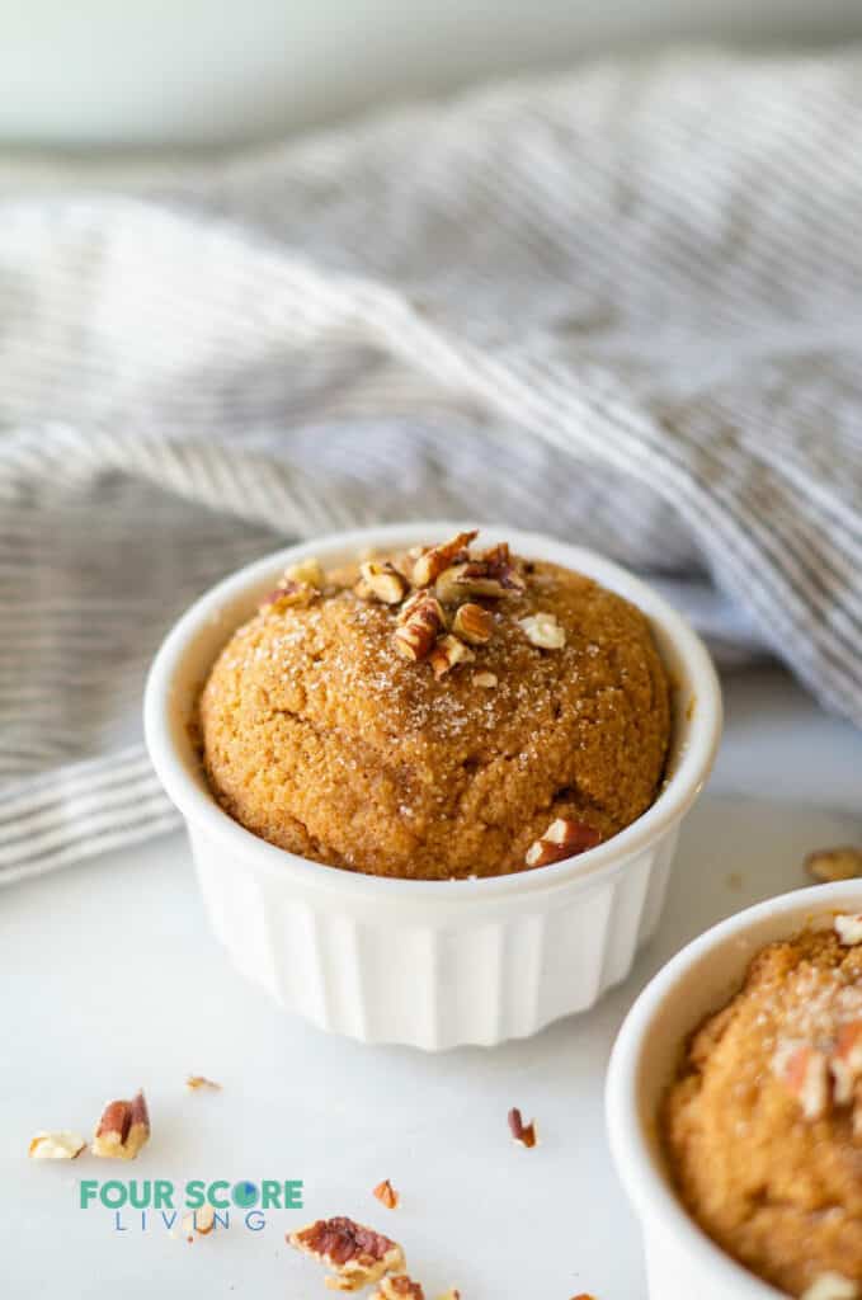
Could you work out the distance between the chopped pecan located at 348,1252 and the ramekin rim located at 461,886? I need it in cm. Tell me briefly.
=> Roughly 5.5 centimetres in a straight line.
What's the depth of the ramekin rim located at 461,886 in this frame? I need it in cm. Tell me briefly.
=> Depth: 30.0 centimetres.
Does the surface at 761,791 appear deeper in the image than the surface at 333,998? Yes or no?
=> yes
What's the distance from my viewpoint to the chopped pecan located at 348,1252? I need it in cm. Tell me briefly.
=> Around 30.1 centimetres.
